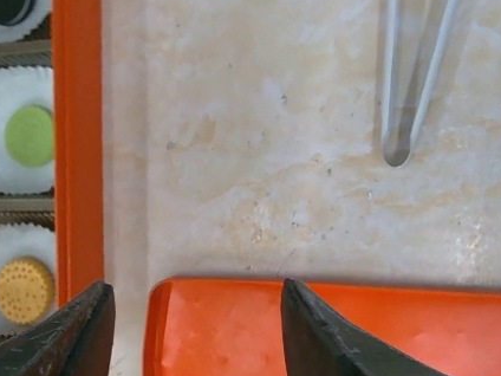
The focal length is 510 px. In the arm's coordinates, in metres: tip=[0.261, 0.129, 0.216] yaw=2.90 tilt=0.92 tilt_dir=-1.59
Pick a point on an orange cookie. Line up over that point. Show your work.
Orange cookie: pixel (25, 280)
Spot straight below the gripper: (283, 256)
Gap right in the picture ≈ -0.190 m
Gap up in the picture ≈ -0.022 m
Picture right, in the arm's axes = (cos(yaw), sin(yaw)) = (cos(2.90), sin(2.90)) = (-0.971, 0.239)
Picture up, in the arm's axes = (-sin(yaw), cos(yaw)) = (-0.239, -0.971)
Move = gap right × picture right + gap up × picture up = -0.190 × (-0.971, 0.239) + (-0.022) × (-0.239, -0.971) = (0.190, -0.024) m
Target = tip + move = (0.261, 0.129) + (0.190, -0.024) = (0.451, 0.105) m
Length of the move = √(0.190² + (-0.024)²) = 0.192 m
Lined up to begin with (within 0.02 m)? 0.192 ≥ 0.02, so no
